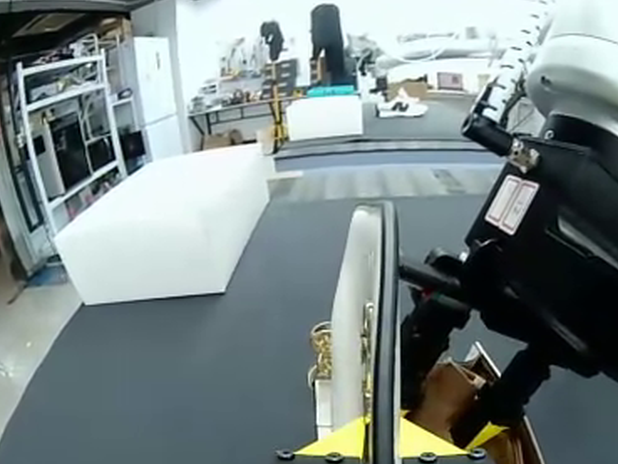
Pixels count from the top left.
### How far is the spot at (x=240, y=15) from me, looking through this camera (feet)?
~16.5 ft.

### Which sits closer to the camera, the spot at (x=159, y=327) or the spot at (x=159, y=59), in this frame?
The spot at (x=159, y=327).

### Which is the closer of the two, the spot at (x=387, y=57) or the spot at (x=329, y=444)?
The spot at (x=329, y=444).

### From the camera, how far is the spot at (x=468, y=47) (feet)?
~4.1 ft.

